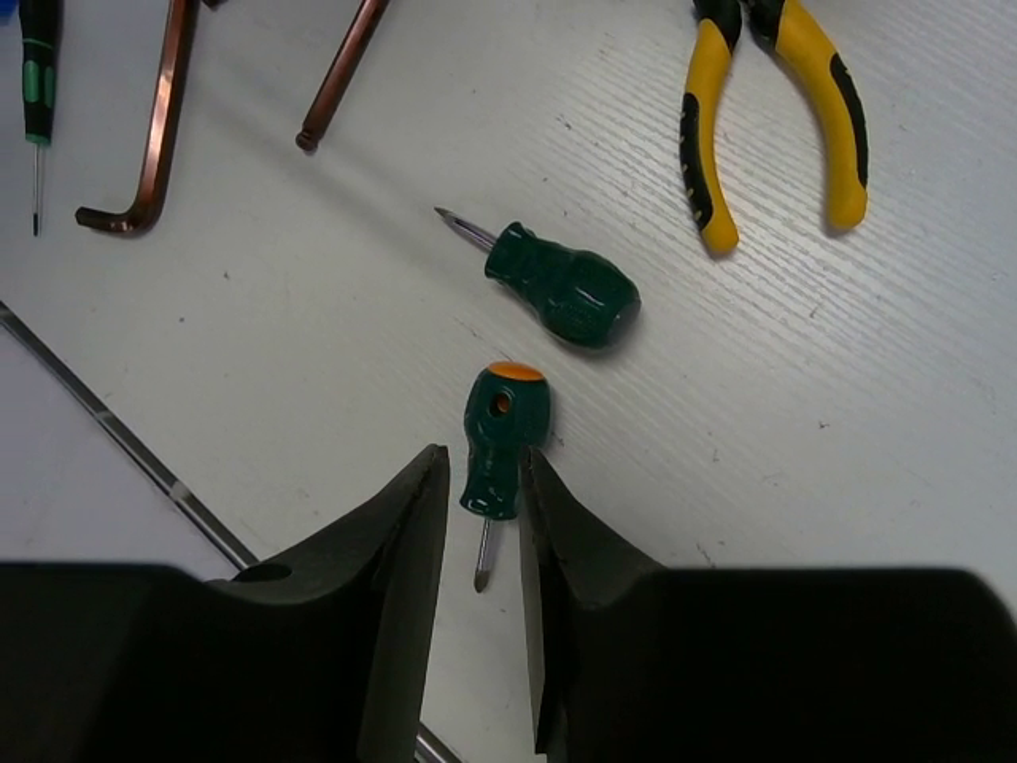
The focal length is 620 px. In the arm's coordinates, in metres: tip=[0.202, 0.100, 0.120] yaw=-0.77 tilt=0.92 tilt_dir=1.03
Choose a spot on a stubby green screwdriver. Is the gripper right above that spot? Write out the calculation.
Stubby green screwdriver: pixel (506, 431)
Going straight down, the gripper lands at: (572, 431)
Offset right in the image ≈ -0.018 m
Offset up in the image ≈ 0.002 m
Image right, in the arm's axes = (cos(yaw), sin(yaw)) = (cos(-0.77), sin(-0.77)) = (0.718, -0.696)
Image up, in the arm's axes = (-sin(yaw), cos(yaw)) = (0.696, 0.718)
Move = offset right × image right + offset up × image up = -0.018 × (0.718, -0.696) + 0.002 × (0.696, 0.718) = (-0.012, 0.014) m
Target = tip + move = (0.202, 0.100) + (-0.012, 0.014) = (0.190, 0.114) m
Length of the move = √((-0.012)² + 0.014²) = 0.018 m
Lined up (within 0.02 m)? 0.018 < 0.02, so yes
